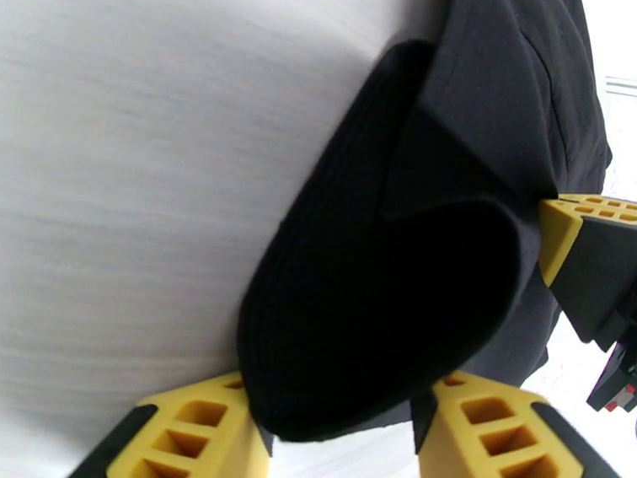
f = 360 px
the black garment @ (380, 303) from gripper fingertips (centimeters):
2.8
